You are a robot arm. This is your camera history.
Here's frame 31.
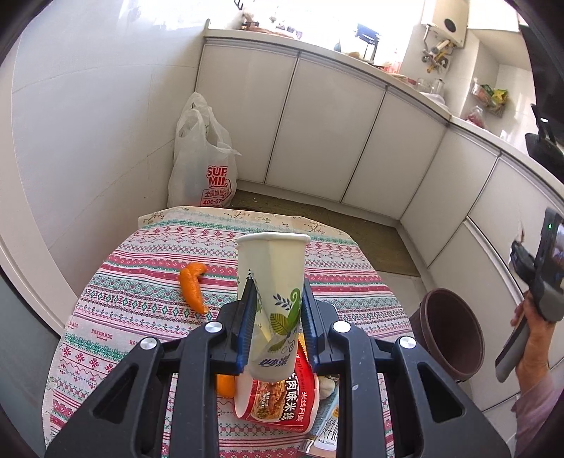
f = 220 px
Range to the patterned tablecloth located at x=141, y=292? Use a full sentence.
The patterned tablecloth located at x=141, y=292 appears at a camera distance of 292 millimeters.
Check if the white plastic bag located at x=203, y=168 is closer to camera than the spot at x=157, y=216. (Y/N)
N
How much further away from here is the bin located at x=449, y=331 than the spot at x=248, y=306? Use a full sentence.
The depth of the bin located at x=449, y=331 exceeds that of the spot at x=248, y=306 by 344 millimeters.
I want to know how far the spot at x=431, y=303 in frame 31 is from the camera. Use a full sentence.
The distance between the lens and the spot at x=431, y=303 in frame 31 is 440 millimeters.
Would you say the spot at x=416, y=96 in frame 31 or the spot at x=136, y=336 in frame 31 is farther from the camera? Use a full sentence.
Of the spot at x=416, y=96 in frame 31 and the spot at x=136, y=336 in frame 31, the one farther from the camera is the spot at x=416, y=96 in frame 31.
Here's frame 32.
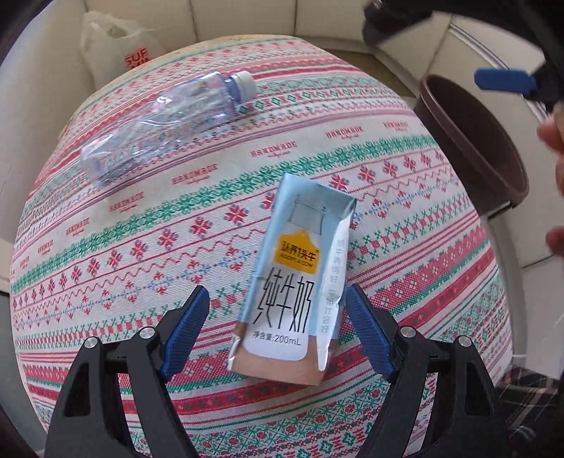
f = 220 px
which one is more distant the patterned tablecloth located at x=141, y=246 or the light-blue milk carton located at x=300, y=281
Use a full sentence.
Looking at the patterned tablecloth located at x=141, y=246 and the light-blue milk carton located at x=300, y=281, the one further back is the patterned tablecloth.
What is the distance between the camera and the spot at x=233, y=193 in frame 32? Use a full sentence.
From where the picture was taken, the spot at x=233, y=193 in frame 32 is about 162 millimeters away.
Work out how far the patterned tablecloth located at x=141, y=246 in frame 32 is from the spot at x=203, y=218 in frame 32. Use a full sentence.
A string stretched from the patterned tablecloth located at x=141, y=246 in frame 32 to the spot at x=203, y=218 in frame 32 would measure 56 millimeters.
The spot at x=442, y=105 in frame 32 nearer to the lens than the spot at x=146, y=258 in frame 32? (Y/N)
N
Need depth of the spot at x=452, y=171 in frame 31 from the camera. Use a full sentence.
The camera is separated from the spot at x=452, y=171 in frame 31 by 732 millimeters.
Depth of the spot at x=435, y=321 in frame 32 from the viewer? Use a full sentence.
The distance between the camera and the spot at x=435, y=321 in frame 32 comes out to 130 millimeters.
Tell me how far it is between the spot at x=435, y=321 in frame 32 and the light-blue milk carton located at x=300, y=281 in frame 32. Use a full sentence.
From the spot at x=435, y=321 in frame 32 to the light-blue milk carton located at x=300, y=281 in frame 32 it is 123 millimeters.
